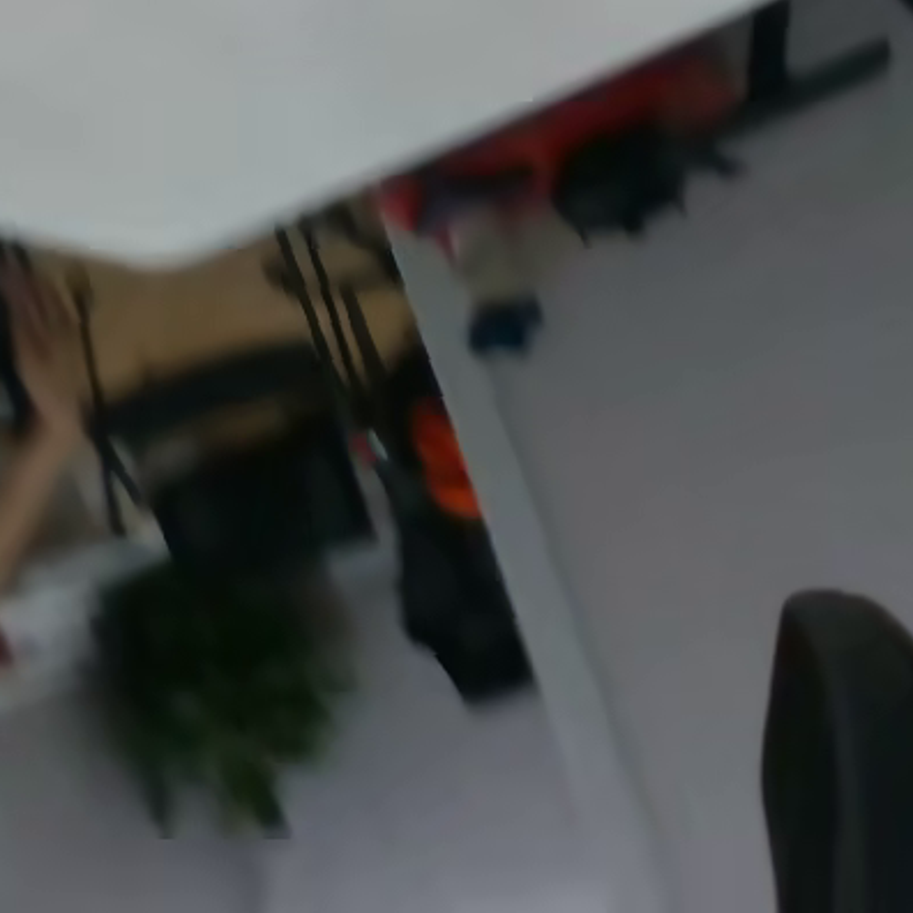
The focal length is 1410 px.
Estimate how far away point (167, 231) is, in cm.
68.9
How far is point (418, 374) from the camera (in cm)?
317.1
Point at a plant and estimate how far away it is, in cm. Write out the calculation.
Location: (224, 681)
Edge pixels: (119, 725), (335, 666)
Size in the image = √((335 - 119)² + (725 - 666)²) = 224 px
Actual size ≈ 62.6 cm
Distance from the camera = focal length · actual size / size in the image = 1410 · 62.6 / 224 = 394.0 cm
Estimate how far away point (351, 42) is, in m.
0.550
